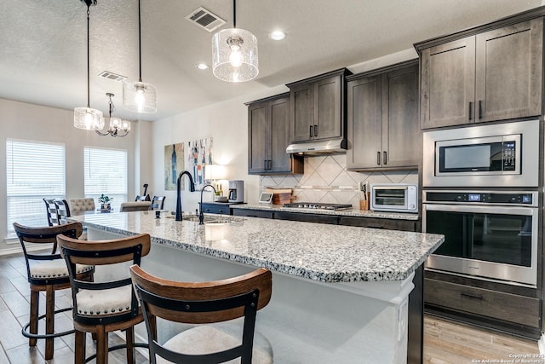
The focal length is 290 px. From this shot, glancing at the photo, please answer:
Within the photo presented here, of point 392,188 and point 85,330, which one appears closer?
point 85,330

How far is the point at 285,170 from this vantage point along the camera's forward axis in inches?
161

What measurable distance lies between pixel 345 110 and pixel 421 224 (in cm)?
155

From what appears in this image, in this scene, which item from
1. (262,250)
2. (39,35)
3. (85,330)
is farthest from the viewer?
(39,35)

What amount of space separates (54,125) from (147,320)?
6364mm

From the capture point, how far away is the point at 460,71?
2545 millimetres

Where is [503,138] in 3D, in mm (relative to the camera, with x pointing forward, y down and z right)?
(2346, -349, 1857)

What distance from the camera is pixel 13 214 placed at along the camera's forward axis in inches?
209

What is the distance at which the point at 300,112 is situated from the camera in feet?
12.6

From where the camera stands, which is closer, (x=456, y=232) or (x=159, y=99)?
(x=456, y=232)

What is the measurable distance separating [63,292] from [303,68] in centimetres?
393

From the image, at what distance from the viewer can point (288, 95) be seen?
404cm

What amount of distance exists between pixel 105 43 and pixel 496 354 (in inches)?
175

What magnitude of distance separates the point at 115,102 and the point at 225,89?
7.29ft

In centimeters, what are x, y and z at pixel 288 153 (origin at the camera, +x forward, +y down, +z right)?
(404, -39, 22)

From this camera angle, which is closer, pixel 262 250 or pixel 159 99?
pixel 262 250

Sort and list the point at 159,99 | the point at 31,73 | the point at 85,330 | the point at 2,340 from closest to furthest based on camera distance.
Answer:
1. the point at 85,330
2. the point at 2,340
3. the point at 31,73
4. the point at 159,99

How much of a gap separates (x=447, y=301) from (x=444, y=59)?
2.17 metres

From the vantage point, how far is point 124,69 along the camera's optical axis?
3.79 meters

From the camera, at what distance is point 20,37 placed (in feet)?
9.68

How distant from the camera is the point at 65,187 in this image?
19.2 ft

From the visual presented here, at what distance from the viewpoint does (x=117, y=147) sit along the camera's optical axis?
6.70m

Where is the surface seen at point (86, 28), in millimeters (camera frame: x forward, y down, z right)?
(2820, -1480, -1797)
